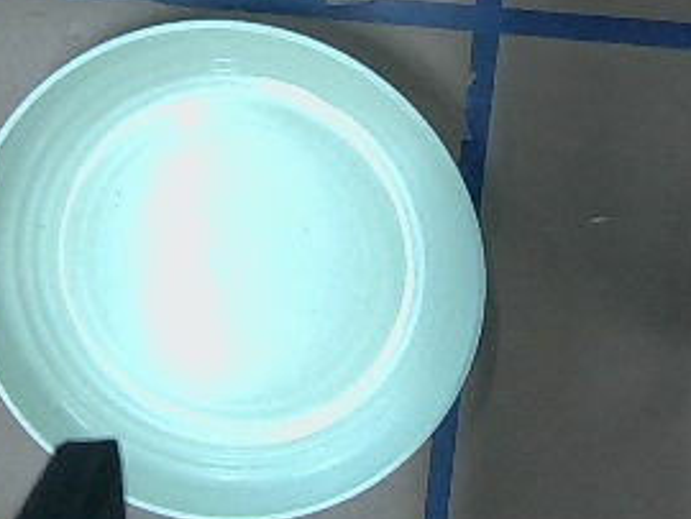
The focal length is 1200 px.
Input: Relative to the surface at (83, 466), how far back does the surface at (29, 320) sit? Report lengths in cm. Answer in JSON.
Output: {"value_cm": 34.3}
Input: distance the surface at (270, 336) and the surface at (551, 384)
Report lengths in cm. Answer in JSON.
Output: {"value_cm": 11.5}
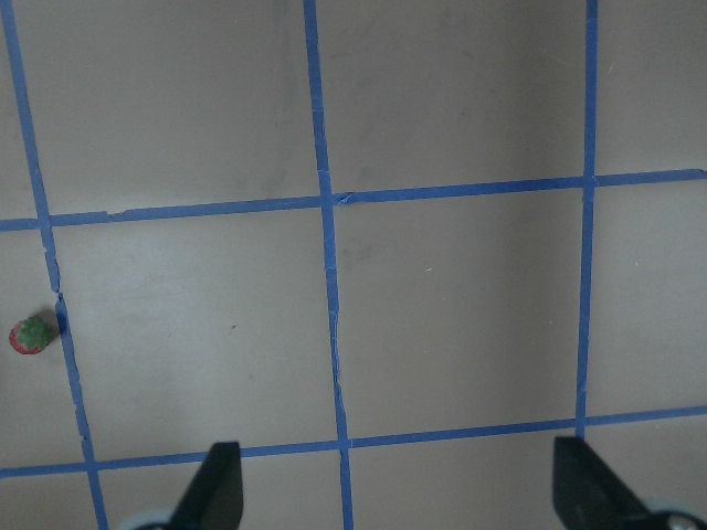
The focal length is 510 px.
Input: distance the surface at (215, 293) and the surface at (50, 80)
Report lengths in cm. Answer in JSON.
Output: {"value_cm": 21.9}
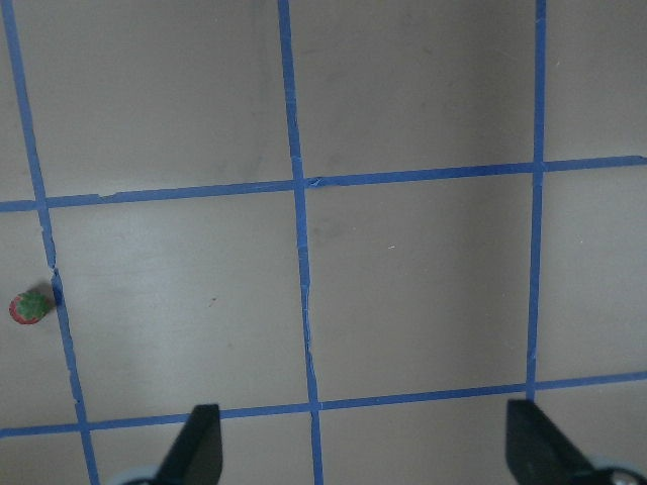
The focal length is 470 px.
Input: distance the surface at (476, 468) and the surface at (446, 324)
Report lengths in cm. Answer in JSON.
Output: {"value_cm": 18.1}
